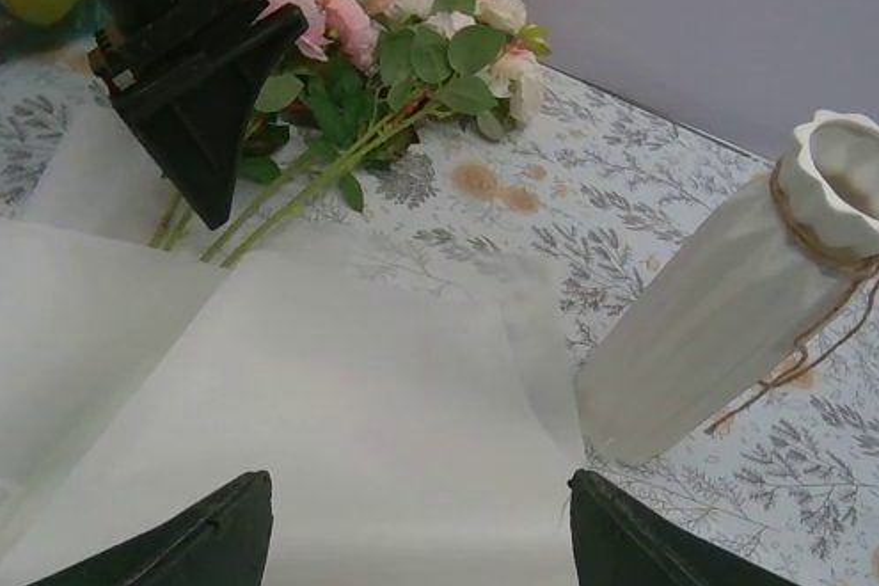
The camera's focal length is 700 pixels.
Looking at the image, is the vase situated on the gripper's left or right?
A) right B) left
A) right
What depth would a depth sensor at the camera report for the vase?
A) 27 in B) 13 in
B) 13 in
